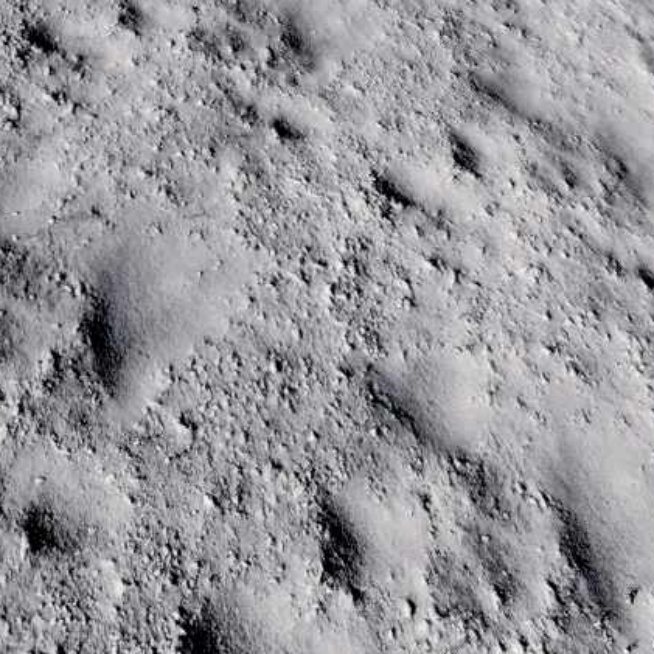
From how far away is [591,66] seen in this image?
648cm

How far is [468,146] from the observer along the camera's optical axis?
5499 mm

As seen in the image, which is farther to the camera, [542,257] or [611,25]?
[611,25]

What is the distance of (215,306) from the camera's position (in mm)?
4221

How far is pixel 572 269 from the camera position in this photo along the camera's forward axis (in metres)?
5.14

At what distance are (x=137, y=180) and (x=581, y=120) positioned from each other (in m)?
5.30

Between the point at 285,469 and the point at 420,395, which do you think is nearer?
the point at 285,469

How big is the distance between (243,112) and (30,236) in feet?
8.14

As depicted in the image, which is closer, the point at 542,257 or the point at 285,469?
the point at 285,469

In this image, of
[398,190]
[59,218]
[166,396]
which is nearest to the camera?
[166,396]

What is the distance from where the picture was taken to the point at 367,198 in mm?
4995

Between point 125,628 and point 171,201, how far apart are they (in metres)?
3.29

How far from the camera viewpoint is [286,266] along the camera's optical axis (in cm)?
454

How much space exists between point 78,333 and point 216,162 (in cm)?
211

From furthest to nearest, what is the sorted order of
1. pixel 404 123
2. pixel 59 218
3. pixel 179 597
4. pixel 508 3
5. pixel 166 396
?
pixel 508 3, pixel 404 123, pixel 59 218, pixel 166 396, pixel 179 597

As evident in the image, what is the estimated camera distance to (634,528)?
14.2 ft

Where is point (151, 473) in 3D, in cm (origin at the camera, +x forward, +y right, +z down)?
(364, -127, 102)

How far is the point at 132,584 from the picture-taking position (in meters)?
3.39

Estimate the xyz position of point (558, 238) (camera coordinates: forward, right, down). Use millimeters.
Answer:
(5255, 2413, -954)

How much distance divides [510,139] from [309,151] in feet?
7.87

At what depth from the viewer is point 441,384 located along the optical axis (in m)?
4.44

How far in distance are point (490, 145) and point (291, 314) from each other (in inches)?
125

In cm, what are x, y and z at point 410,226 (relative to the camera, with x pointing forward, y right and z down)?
(497, 84, -104)
